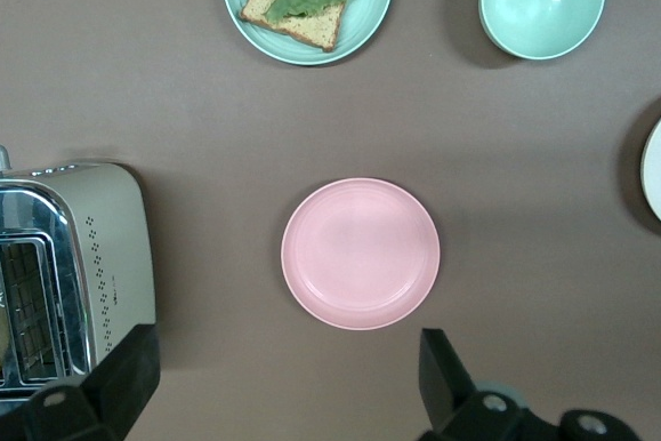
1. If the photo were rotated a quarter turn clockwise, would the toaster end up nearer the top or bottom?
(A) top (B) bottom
A
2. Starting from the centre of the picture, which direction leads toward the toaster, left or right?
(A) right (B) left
B
